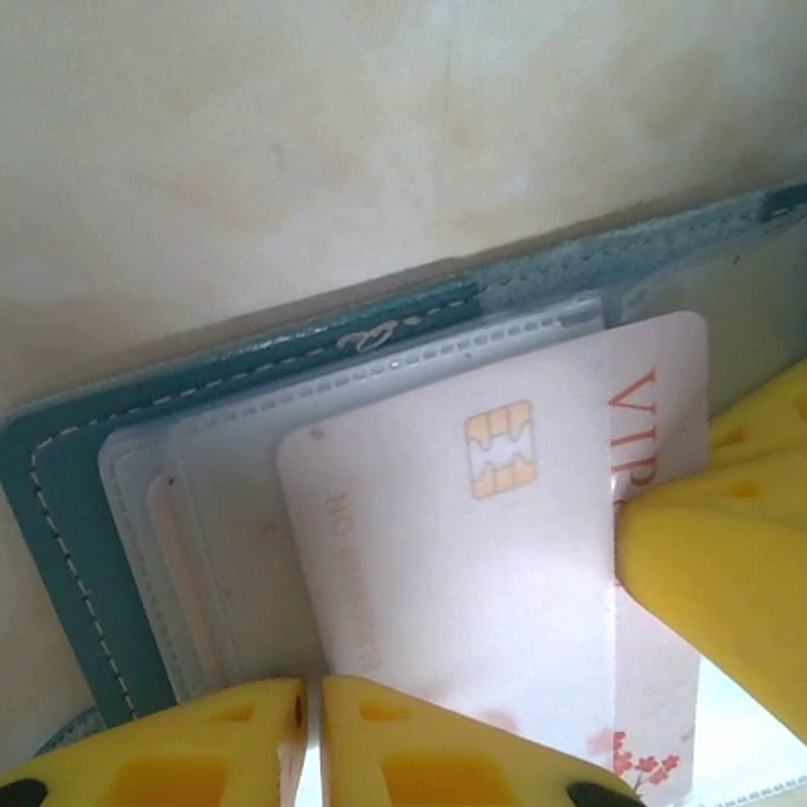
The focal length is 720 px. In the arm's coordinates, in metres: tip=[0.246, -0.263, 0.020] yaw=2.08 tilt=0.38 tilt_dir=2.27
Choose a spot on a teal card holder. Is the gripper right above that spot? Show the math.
Teal card holder: pixel (57, 515)
Going straight down, the gripper lands at: (282, 668)
Offset right in the image ~ -0.027 m
Offset up in the image ~ 0.031 m
Image right, in the arm's axes = (cos(yaw), sin(yaw)) = (cos(2.08), sin(2.08)) = (-0.487, 0.873)
Image up, in the arm's axes = (-sin(yaw), cos(yaw)) = (-0.873, -0.487)
Move = offset right * image right + offset up * image up = -0.027 * (-0.487, 0.873) + 0.031 * (-0.873, -0.487) = (-0.014, -0.039) m
Goal = tip + move = (0.246, -0.263) + (-0.014, -0.039) = (0.232, -0.302) m
Distance to move = sqrt((-0.014)**2 + (-0.039)**2) = 0.041 m
Lined up (within 0.02 m)? 0.041 >= 0.02, so no
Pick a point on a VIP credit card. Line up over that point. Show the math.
VIP credit card: pixel (458, 586)
Going straight down, the gripper lands at: (282, 668)
Offset right in the image ~ 0.019 m
Offset up in the image ~ 0.016 m
Image right, in the arm's axes = (cos(yaw), sin(yaw)) = (cos(2.08), sin(2.08)) = (-0.487, 0.873)
Image up, in the arm's axes = (-sin(yaw), cos(yaw)) = (-0.873, -0.487)
Move = offset right * image right + offset up * image up = 0.019 * (-0.487, 0.873) + 0.016 * (-0.873, -0.487) = (-0.023, 0.009) m
Goal = tip + move = (0.246, -0.263) + (-0.023, 0.009) = (0.223, -0.254) m
Distance to move = sqrt((-0.023)**2 + 0.009**2) = 0.025 m
Lined up to begin with (within 0.02 m)? 0.025 >= 0.02, so no
